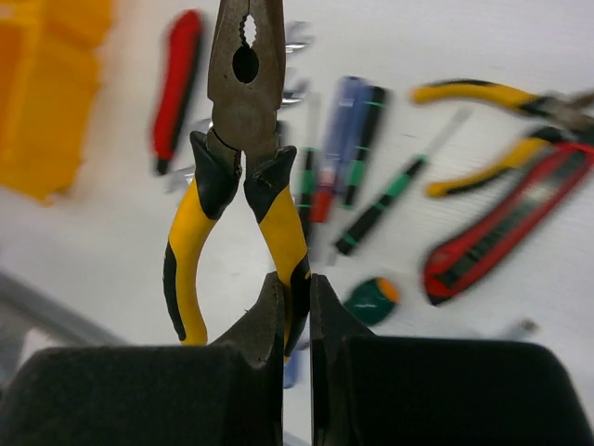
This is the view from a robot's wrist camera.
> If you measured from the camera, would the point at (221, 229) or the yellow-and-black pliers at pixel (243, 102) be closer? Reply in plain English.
In the comparison between the point at (221, 229) and the yellow-and-black pliers at pixel (243, 102), the closer to the camera is the yellow-and-black pliers at pixel (243, 102).
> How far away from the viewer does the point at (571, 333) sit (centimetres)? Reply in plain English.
The estimated depth of the point at (571, 333) from the camera is 24.3 cm.
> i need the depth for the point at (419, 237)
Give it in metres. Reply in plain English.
From where the picture was taken, the point at (419, 237) is about 0.280 m away.
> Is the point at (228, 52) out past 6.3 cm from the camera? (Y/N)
Y
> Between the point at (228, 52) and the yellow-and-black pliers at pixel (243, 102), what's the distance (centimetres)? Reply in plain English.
The vector from the point at (228, 52) to the yellow-and-black pliers at pixel (243, 102) has a length of 1.3 cm.
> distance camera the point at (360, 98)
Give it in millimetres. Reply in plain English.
The distance between the lens and the point at (360, 98) is 286 mm.
